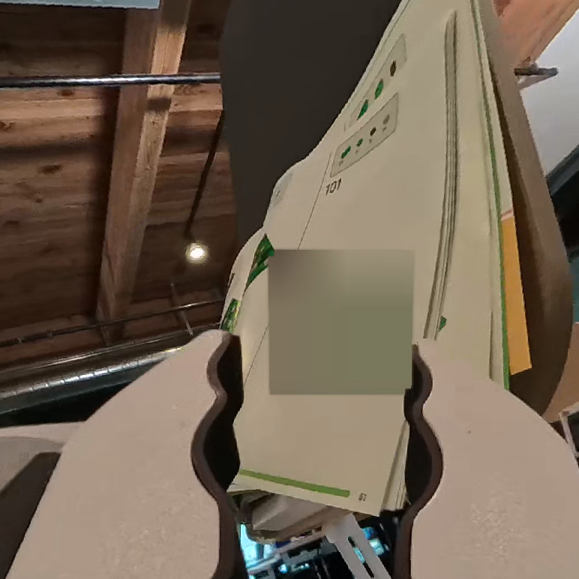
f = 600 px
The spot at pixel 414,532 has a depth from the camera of 7.4 centimetres.
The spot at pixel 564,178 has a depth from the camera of 417.6 centimetres.
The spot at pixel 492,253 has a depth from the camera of 18.3 centimetres.
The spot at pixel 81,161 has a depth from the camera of 396.6 centimetres.
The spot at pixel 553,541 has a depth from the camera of 7.2 centimetres.
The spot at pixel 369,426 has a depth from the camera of 19.6 centimetres.
